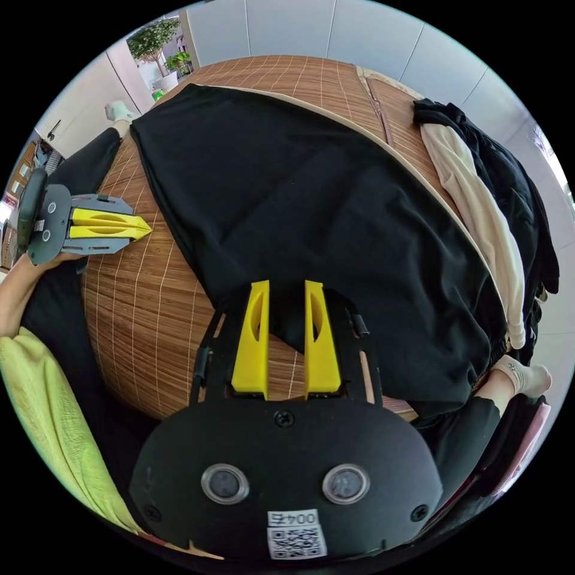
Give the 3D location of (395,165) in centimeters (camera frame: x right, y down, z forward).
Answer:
(16.2, -19.6, 18.2)

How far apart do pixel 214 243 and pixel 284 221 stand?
0.089 metres

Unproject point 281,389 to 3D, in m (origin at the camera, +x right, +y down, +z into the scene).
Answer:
(-0.010, 0.117, 0.186)

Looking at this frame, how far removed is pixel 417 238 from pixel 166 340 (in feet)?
1.208

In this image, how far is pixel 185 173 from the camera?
0.197 metres

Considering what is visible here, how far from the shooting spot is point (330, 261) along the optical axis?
0.606ft

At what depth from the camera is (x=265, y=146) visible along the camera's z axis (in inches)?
7.86

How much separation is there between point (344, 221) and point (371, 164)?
4.76 inches

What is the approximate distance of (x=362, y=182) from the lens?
7.49 inches

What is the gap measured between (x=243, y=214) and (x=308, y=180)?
3.85 inches

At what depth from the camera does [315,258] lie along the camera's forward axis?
186mm

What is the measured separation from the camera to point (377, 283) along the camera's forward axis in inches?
7.03

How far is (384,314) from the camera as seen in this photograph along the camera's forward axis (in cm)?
17.6

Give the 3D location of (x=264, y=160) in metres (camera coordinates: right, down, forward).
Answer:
(-0.037, -0.192, 0.198)

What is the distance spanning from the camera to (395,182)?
0.186m

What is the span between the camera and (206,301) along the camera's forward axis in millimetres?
192

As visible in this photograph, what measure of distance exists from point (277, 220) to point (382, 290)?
0.149m

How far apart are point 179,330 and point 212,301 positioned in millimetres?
68
